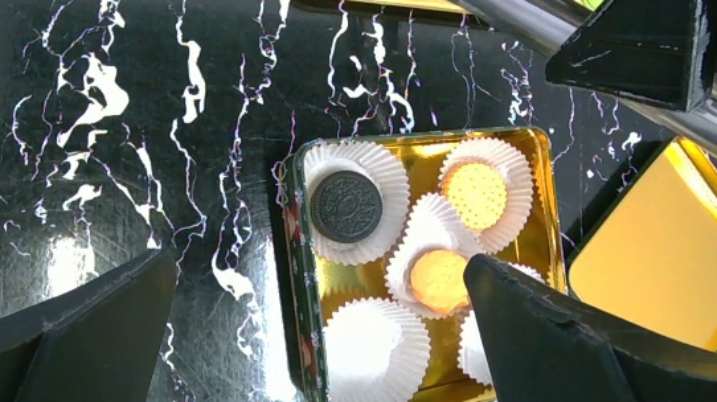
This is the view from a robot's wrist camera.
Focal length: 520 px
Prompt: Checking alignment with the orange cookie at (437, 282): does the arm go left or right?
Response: I'd say right.

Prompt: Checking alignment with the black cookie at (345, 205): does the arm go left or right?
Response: I'd say right.

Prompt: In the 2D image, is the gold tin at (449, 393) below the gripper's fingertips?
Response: Yes.

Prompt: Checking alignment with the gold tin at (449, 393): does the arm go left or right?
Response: I'd say right.

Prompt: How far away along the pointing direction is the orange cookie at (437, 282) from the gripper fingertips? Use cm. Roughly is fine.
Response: Around 10 centimeters to go.

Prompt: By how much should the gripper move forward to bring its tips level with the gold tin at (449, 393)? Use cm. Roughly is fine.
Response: Close to 4 centimeters.

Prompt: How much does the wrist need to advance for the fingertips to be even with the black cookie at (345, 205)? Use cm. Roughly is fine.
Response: I'd say 13 centimeters.

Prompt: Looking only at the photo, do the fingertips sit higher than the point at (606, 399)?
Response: Yes.

